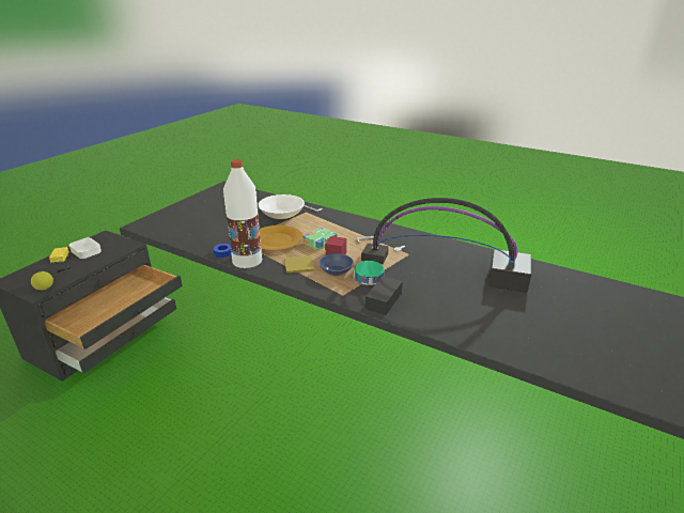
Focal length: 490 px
From where the picture was taken, the can at [368, 273] is about 1.3 metres away.
The bottle at [242, 217] appears at a camera distance of 1.4 metres.
Straight-line distance, the can at [368, 273] to the bottle at [242, 217]: 0.4 metres.
Looking at point [353, 374] and the cube at [336, 246], the camera sits closer to the cube at [336, 246].
Out of point [343, 247] and point [381, 373], closest to the camera is point [343, 247].
Point [243, 230] sits 1.4 metres from the camera.
Seen from the camera, the tile at [299, 264] lies at a depth of 1.4 metres.
The direct distance between point [633, 374] and the cube at [336, 246] works out to 0.8 metres.
